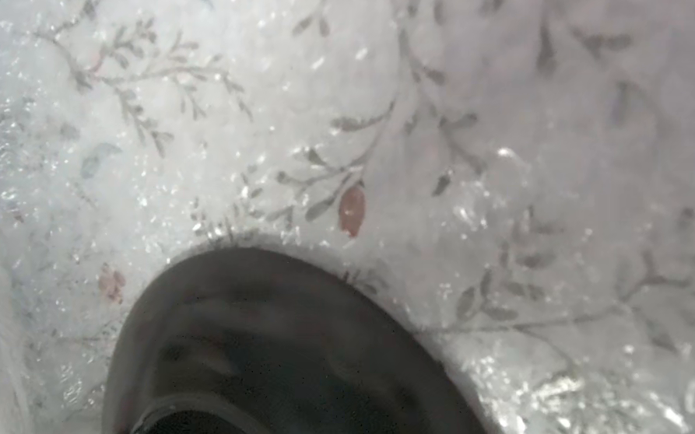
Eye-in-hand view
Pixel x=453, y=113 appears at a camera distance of 10.5 centimetres.
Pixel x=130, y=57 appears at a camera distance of 15.9 centimetres.
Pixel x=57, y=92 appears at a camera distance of 18.4 centimetres.
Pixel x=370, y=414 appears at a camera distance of 10.9 centimetres.
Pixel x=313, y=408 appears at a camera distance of 11.2 centimetres.
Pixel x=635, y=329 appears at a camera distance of 9.1 centimetres.
